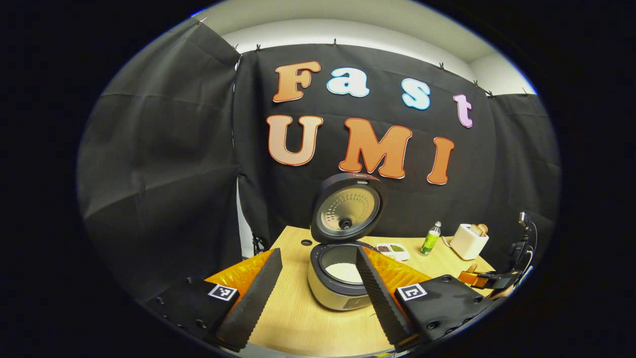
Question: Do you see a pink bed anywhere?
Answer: No

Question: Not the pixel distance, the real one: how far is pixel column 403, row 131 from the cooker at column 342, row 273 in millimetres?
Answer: 782 millimeters

